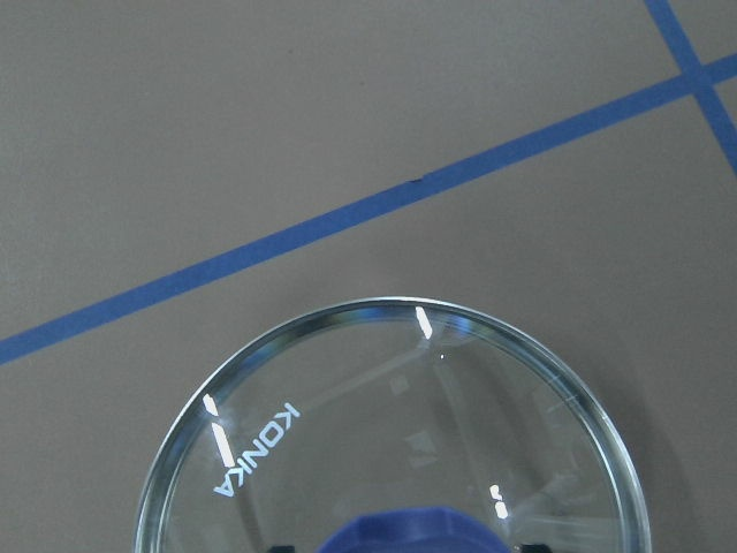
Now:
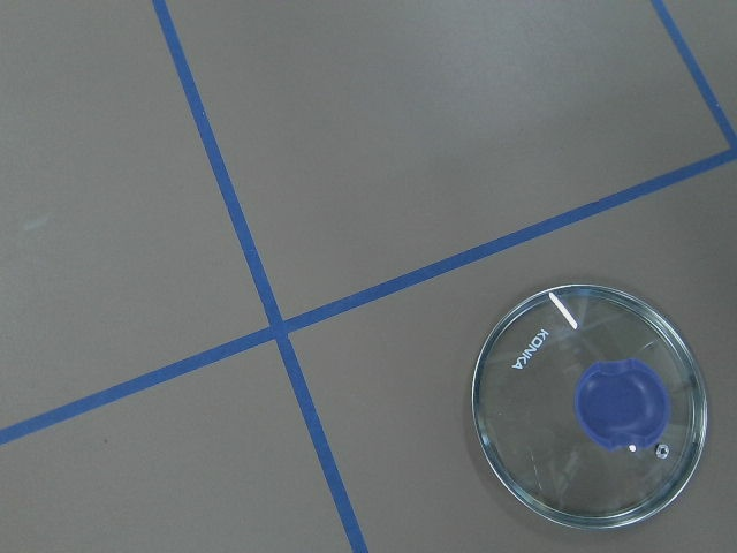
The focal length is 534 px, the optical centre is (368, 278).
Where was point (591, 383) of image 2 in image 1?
out of view
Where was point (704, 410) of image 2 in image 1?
out of view
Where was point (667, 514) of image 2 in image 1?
out of view
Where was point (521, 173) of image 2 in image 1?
[286, 130]
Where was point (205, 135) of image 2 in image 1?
out of view
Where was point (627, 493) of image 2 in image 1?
out of view
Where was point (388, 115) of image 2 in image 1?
[65, 37]
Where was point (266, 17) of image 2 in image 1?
out of view
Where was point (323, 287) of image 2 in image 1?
out of view
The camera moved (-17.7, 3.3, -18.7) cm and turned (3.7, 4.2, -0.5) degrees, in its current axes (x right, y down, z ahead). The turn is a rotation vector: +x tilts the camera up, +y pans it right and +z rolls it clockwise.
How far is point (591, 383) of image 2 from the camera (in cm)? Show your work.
In image 1: out of view, so can't triangulate
Depth by eye ~ 34.6 cm
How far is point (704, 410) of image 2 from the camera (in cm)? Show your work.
In image 1: out of view, so can't triangulate
Depth by eye ~ 39.7 cm
